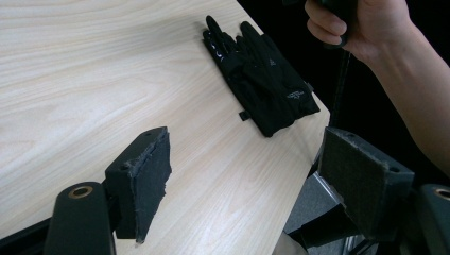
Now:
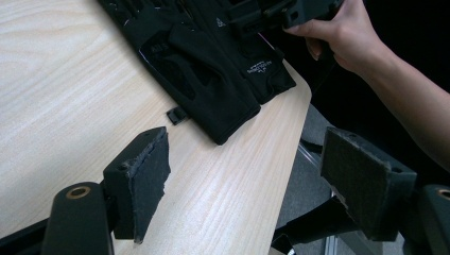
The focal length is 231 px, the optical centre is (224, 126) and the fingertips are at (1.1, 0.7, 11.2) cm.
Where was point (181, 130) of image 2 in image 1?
[247, 125]
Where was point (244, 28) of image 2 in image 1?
[287, 67]
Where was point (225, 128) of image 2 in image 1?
[271, 128]
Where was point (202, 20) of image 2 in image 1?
[261, 61]
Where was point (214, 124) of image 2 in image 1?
[266, 124]
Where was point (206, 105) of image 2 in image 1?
[262, 112]
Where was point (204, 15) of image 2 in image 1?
[262, 57]
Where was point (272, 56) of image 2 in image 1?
[304, 89]
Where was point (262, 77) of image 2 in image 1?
[297, 101]
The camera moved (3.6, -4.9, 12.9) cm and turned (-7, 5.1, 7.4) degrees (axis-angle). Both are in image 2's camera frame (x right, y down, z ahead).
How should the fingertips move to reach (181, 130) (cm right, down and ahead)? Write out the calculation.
Same point in image 1: (247, 125)
Lens distortion: small
Corrected for the turn = (247, 125) rotated by (7, -5.1, -7.4) degrees = (224, 95)
Parallax in x = 224 − 181 = 43 px
Pixels from centre = 224 − 224 = 0 px
Depth = (focal length × move right − pixels from centre × move ahead) ÷ parallax = (231 × 3.6 − 0 × 12.9) ÷ 43 = (831.6 − 0) ÷ 43 = 831.6 ÷ 43 = 19.3 cm
Right of the camera = (x − centre x) × depth ÷ focal length = (181 − 224) × 19.3 ÷ 231 = -3.6 cm
Down from the camera = (y − centre y) × depth ÷ focal length = (130 − 126) × 19.3 ÷ 231 = 0.3 cm
Offset = (right, down, depth) − fingertips = (-3.6, 0.3, 19.3) − (1.1, 0.7, 11.2) = (-4.7, -0.4, 8.1) cm
If I closed now, would that point be between the fingertips? no
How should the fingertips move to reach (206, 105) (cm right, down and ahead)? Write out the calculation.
Same point in image 1: (262, 112)
Lens distortion: small
Corrected for the turn = (262, 112) rotated by (7, -5.1, -7.4) degrees = (238, 80)
Parallax in x = 238 − 206 = 32 px
Pixels from centre = 238 − 224 = 14 px
Depth = (focal length × move right − pixels from centre × move ahead) ÷ parallax = (231 × 3.6 − 14 × 12.9) ÷ 32 = (831.6 − 180.6) ÷ 32 = 651 ÷ 32 = 20.3 cm
Right of the camera = (x − centre x) × depth ÷ focal length = (206 − 224) × 20.3 ÷ 231 = -1.6 cm
Down from the camera = (y − centre y) × depth ÷ focal length = (105 − 126) × 20.3 ÷ 231 = -1.8 cm
Offset = (right, down, depth) − fingertips = (-1.6, -1.8, 20.3) − (1.1, 0.7, 11.2) = (-2.7, -2.5, 9.1) cm
If I closed now, would that point be between the fingertips? no
